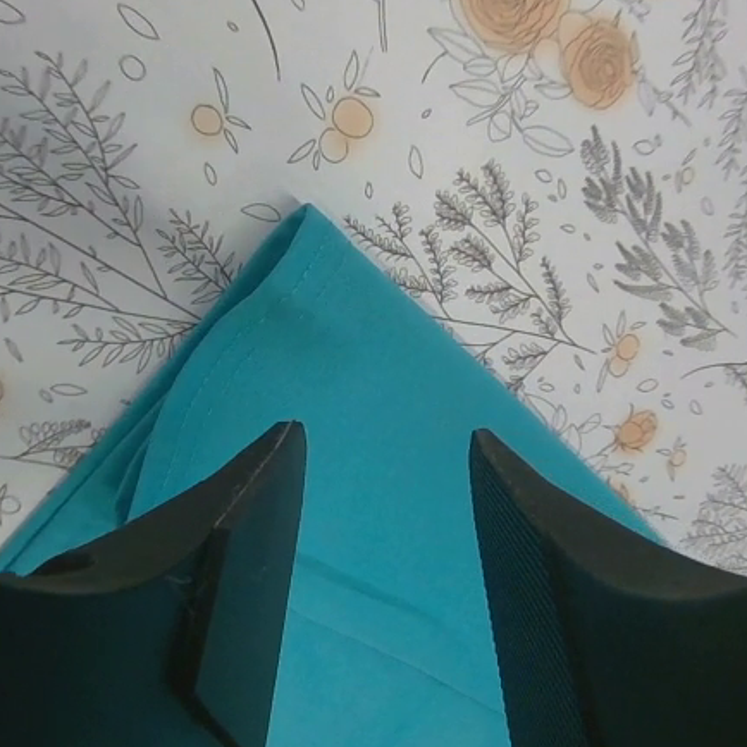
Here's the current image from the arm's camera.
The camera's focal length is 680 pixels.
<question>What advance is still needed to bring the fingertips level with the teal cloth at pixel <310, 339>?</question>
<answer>5.9 cm</answer>
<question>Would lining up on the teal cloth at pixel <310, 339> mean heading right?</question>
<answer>no</answer>
